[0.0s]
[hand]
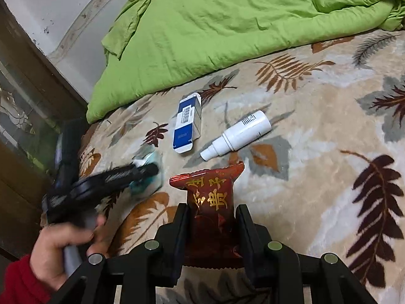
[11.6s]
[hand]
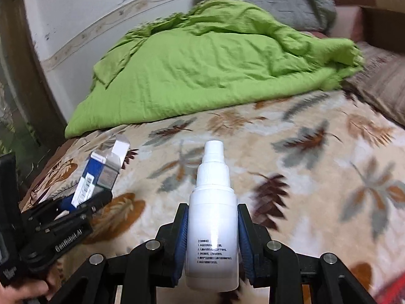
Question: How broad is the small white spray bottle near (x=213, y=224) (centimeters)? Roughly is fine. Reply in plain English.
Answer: 3 cm

